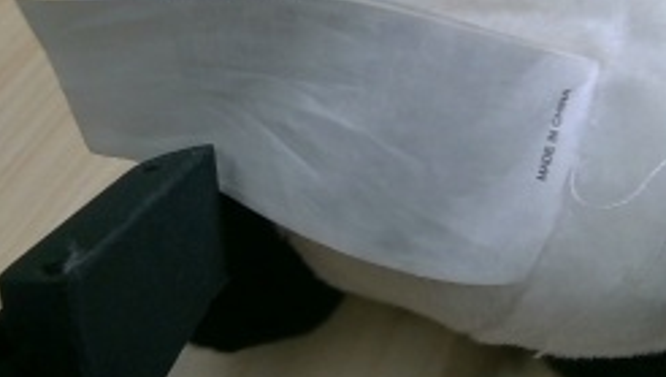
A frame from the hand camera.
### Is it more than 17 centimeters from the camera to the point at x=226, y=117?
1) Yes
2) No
2

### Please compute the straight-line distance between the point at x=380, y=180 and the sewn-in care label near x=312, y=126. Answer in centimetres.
1.3 centimeters

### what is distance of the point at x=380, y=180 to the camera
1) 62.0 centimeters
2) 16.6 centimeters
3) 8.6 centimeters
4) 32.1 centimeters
3

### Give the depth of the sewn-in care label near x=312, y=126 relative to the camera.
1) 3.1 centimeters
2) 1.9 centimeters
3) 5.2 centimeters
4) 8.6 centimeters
4

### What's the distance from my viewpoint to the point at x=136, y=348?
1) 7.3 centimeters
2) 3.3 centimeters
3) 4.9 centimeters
1

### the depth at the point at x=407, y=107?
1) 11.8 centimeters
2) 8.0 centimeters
2

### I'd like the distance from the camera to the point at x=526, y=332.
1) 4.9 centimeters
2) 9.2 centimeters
2

